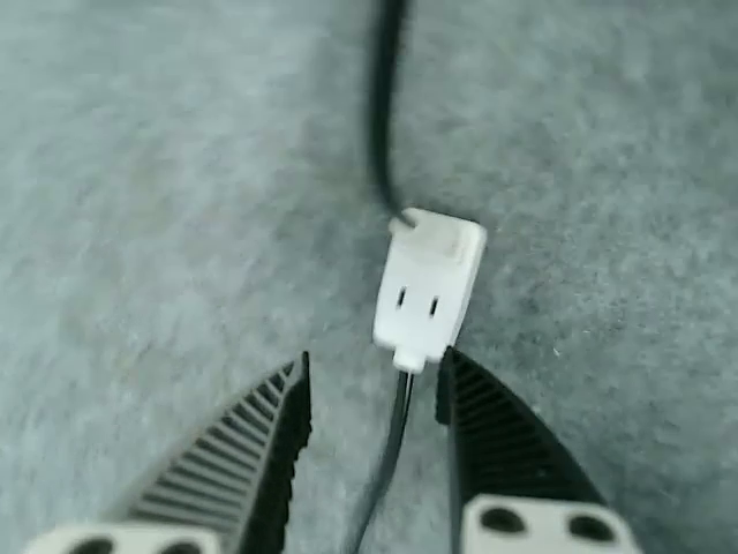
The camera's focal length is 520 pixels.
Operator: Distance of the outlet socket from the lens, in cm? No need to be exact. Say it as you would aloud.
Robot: Nineteen centimetres
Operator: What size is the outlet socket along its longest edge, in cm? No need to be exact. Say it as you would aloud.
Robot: Six centimetres
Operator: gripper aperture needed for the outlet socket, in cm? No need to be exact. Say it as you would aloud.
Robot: Three centimetres
